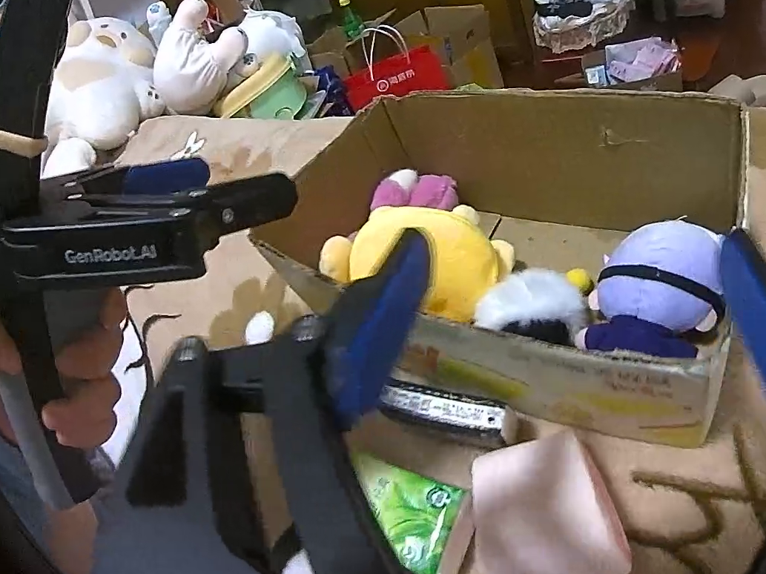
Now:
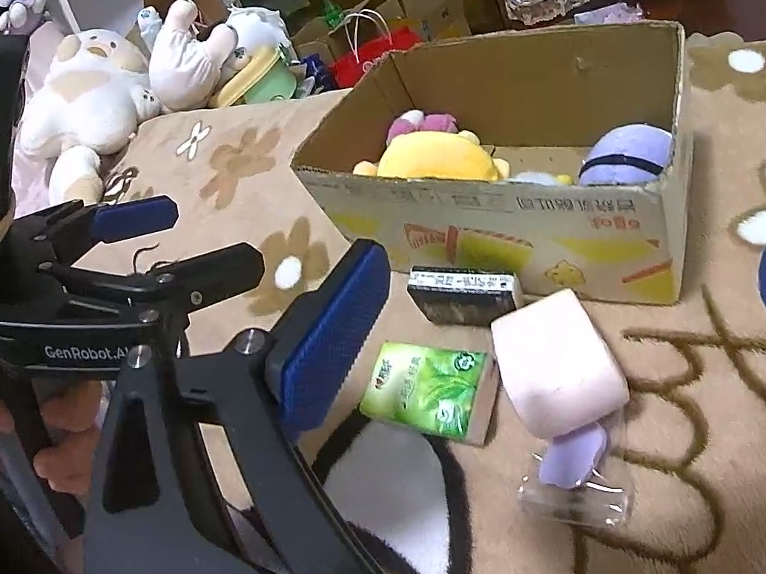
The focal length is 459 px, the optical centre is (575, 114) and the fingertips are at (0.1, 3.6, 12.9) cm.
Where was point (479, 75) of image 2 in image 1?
[486, 135]
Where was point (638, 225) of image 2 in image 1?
[669, 395]
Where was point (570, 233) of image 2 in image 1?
[580, 386]
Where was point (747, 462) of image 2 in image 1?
out of view
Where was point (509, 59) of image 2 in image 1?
[522, 122]
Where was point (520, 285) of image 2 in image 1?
[514, 414]
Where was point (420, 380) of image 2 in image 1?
[386, 508]
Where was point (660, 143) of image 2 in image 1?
[703, 254]
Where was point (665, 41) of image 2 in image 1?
[720, 123]
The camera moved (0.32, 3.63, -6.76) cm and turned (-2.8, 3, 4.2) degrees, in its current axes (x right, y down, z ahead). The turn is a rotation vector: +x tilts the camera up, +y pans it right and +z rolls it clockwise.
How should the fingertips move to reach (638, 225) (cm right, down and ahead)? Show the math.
Match in image 1: (669, 395)
Lens distortion: too large to triangulate
Depth: about 20.7 cm
Right of the camera: about 2.9 cm
Down from the camera: about 5.2 cm
Offset = (right, down, depth) - fingertips = (2.9, 5.2, 20.7) - (0.1, 3.6, 12.9) = (2.8, 1.6, 7.8) cm
Would closing now pinch that exact spot? no
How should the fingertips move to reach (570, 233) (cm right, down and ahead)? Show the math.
Match in image 1: (580, 386)
Lens distortion: too large to triangulate
Depth: about 22.3 cm
Right of the camera = (x - centre x) * depth / focal length = (570 - 575) * 22.3 / 459 = -0.2 cm
Down from the camera = (y - centre y) * depth / focal length = (233 - 114) * 22.3 / 459 = 5.8 cm
Offset = (right, down, depth) - fingertips = (-0.2, 5.8, 22.3) - (0.1, 3.6, 12.9) = (-0.3, 2.2, 9.4) cm
Would closing now pinch that exact spot? no
